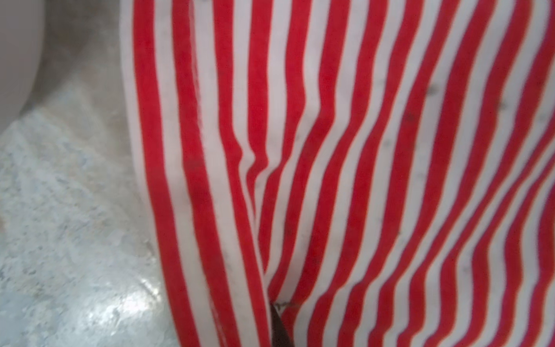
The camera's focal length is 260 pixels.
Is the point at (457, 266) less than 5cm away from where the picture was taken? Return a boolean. false
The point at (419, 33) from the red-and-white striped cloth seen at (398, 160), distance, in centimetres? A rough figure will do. 4cm
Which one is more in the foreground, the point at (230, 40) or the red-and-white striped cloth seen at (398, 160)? the point at (230, 40)
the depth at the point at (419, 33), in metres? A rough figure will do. 0.09m
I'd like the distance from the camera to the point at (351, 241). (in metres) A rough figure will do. 0.10m
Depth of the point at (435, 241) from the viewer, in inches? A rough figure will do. 4in
